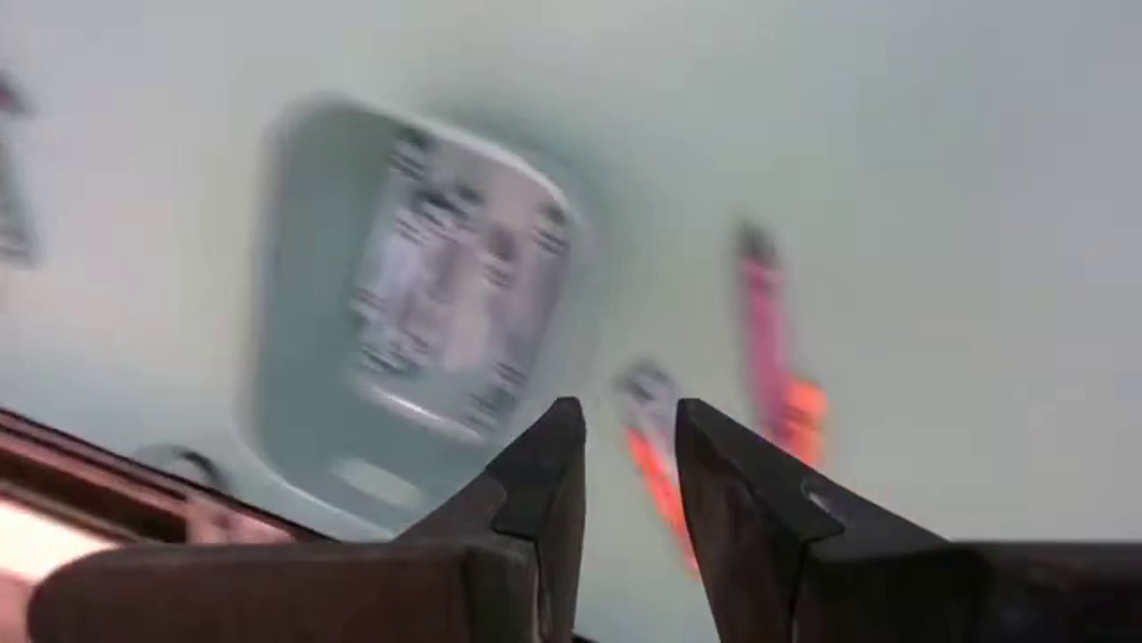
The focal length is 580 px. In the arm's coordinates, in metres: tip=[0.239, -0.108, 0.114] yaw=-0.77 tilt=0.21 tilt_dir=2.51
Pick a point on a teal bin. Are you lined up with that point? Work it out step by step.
Teal bin: pixel (318, 304)
Spot straight below the gripper: (671, 253)
Offset right in the picture ≈ -0.169 m
Offset up in the picture ≈ -0.034 m
Picture right, in the arm's axes = (cos(yaw), sin(yaw)) = (cos(-0.77), sin(-0.77)) = (0.718, -0.696)
Picture up, in the arm's axes = (-sin(yaw), cos(yaw)) = (0.696, 0.718)
Move = offset right × picture right + offset up × picture up = -0.169 × (0.718, -0.696) + (-0.034) × (0.696, 0.718) = (-0.145, 0.093) m
New position = tip + move = (0.239, -0.108) + (-0.145, 0.093) = (0.094, -0.015) m
Length of the move = √((-0.145)² + 0.093²) = 0.172 m
Lined up (within 0.02 m)? 0.172 ≥ 0.02, so no
